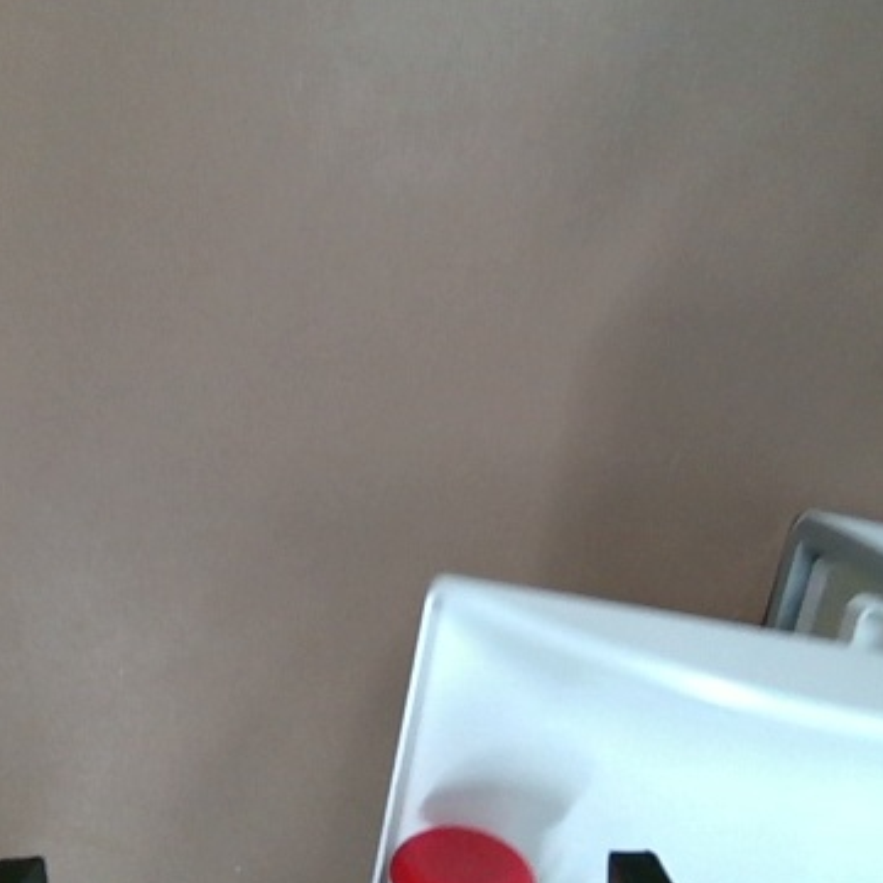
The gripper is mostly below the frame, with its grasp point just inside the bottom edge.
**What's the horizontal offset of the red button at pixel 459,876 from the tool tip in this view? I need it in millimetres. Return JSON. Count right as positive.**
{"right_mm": 29}

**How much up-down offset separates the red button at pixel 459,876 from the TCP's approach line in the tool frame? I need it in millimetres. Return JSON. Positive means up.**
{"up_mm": -39}

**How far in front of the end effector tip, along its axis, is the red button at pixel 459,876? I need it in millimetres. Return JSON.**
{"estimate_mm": 75}

